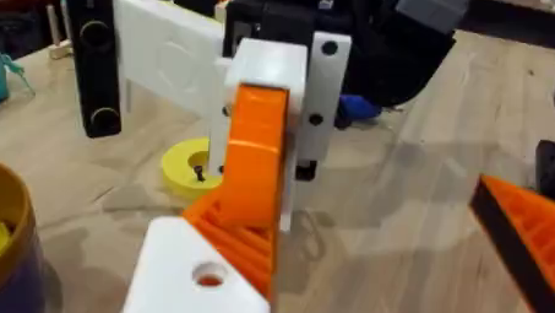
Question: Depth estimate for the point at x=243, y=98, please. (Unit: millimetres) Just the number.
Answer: 166

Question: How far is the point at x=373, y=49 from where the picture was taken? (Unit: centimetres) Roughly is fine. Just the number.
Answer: 28

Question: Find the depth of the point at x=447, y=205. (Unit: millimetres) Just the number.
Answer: 443

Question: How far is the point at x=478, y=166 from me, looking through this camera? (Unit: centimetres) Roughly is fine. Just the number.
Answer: 50

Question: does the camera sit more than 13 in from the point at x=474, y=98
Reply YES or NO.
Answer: YES

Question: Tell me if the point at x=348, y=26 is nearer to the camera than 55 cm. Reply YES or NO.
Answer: YES

